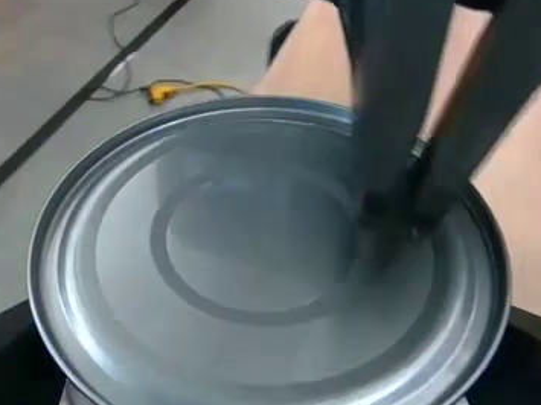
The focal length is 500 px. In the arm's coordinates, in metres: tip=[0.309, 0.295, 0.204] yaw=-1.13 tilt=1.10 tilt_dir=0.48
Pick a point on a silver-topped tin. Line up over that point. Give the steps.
Silver-topped tin: at (265, 285)
Spot straight below the gripper: (262, 306)
Error right in the picture ≈ 0.001 m
Error up in the picture ≈ -0.010 m, ignoring height (the point only appears above the landing spot because of the viewpoint)
Picture right, in the arm's axes = (cos(yaw), sin(yaw)) = (cos(-1.13), sin(-1.13)) = (0.427, -0.904)
Picture up, in the arm's axes = (-sin(yaw), cos(yaw)) = (0.904, 0.427)
Move = error right × picture right + error up × picture up = 0.001 × (0.427, -0.904) + (-0.010) × (0.904, 0.427) = (-0.009, -0.005) m
New position = tip + move = (0.309, 0.295) + (-0.009, -0.005) = (0.300, 0.290) m
Length of the move = √((-0.009)² + (-0.005)²) = 0.010 m
Already lined up (within 0.02 m)? 0.010 < 0.02, so yes
